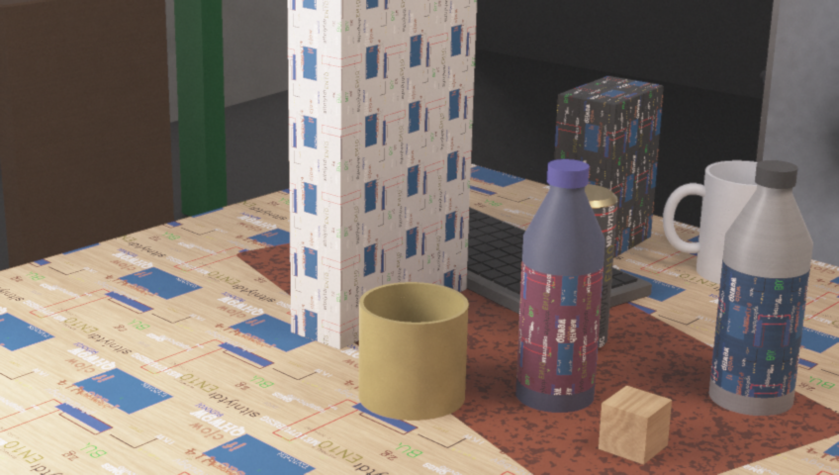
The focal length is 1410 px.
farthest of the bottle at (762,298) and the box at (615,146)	box
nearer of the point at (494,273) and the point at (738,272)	point at (738,272)
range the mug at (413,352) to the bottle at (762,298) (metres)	0.261
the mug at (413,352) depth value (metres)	1.037
